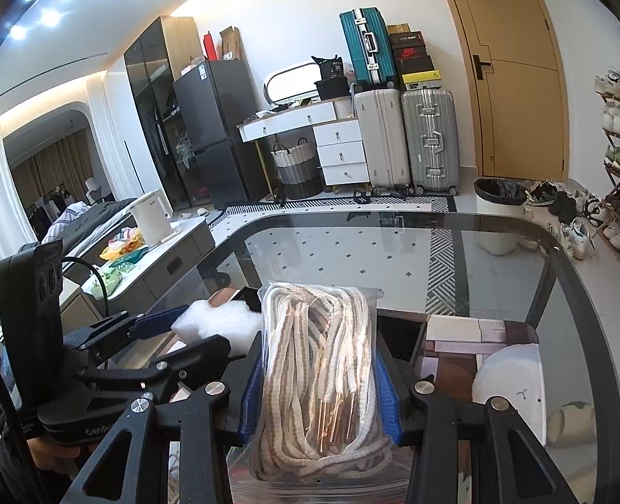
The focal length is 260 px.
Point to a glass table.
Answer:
[519, 252]

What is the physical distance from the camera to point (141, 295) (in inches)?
31.66

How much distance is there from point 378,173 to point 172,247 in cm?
141.4

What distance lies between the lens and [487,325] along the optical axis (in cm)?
22.1

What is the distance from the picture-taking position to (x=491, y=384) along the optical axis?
0.166 metres

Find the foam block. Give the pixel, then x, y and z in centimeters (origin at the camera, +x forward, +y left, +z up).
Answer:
(217, 318), at (17.8, 6.8, -4.7)

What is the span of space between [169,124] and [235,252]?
260.4cm

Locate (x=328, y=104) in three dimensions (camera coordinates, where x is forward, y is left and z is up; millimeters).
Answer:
(1611, -120, 1031)

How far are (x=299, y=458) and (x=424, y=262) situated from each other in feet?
1.137

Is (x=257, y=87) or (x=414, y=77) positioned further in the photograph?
(x=257, y=87)

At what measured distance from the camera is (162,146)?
7.953 ft

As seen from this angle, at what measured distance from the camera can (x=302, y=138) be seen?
7.288ft

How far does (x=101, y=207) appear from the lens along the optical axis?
5.393 feet

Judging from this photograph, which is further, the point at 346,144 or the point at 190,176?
the point at 190,176

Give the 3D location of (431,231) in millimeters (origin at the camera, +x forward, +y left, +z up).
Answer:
(438, -219, 41)

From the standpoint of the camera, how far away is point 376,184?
5.939 feet

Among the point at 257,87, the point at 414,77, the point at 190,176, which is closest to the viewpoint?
the point at 414,77

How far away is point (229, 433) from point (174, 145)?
301.5 cm

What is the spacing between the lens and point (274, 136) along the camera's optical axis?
2.290 m

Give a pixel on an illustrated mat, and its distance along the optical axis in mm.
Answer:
(476, 346), 206 mm
